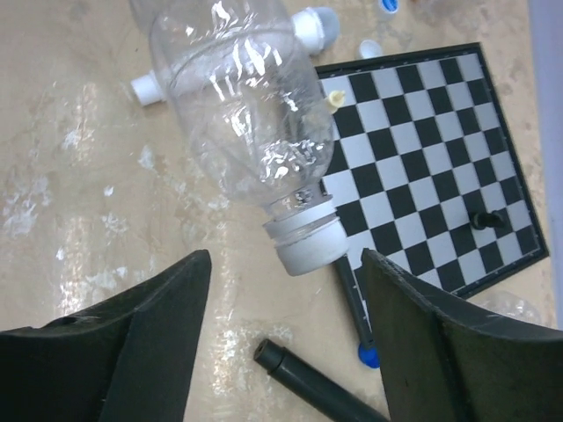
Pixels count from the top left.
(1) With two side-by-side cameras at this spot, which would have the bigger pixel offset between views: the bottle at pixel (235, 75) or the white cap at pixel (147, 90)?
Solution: The bottle.
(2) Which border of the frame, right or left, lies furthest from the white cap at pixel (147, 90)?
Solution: Right.
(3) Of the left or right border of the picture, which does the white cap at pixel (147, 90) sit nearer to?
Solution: Left.
